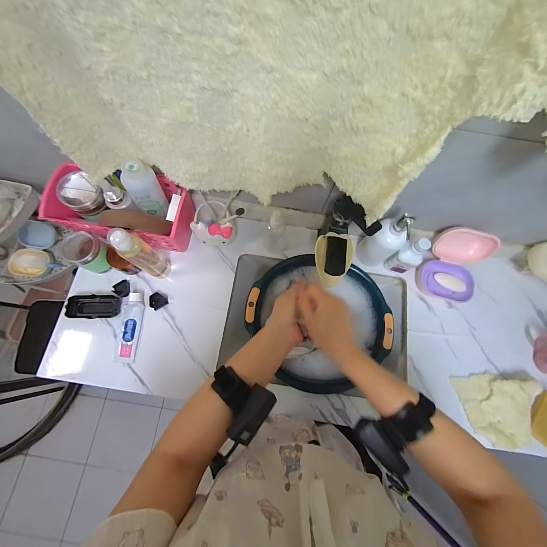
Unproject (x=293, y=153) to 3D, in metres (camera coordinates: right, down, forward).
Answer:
(0.029, -0.176, 0.362)

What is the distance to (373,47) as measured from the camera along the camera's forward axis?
0.791 ft

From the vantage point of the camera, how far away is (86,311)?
0.591m

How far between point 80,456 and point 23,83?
5.609ft

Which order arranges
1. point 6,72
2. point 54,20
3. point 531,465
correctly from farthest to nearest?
point 531,465 → point 6,72 → point 54,20

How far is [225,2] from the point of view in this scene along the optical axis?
0.225 metres

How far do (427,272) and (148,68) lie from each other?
2.240 feet

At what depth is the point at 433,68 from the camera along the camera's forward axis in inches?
9.70

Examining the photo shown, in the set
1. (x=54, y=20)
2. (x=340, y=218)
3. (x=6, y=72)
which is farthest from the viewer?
(x=340, y=218)

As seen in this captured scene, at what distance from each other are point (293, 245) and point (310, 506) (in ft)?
1.689

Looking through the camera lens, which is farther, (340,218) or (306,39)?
(340,218)

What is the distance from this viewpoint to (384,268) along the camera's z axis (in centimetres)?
65.4

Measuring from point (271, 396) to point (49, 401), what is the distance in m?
1.626

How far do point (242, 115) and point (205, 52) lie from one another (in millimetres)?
78

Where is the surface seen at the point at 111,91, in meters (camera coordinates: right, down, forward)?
(-0.212, -0.238, 0.323)

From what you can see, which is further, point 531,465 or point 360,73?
point 531,465

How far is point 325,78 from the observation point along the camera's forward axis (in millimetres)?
274

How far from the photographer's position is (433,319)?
620 mm

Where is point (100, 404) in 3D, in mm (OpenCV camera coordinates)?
(-947, 716, 1347)

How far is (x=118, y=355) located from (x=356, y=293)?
585 mm

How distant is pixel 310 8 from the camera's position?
21.2 centimetres

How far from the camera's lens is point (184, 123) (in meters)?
0.354

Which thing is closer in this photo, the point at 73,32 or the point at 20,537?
the point at 73,32
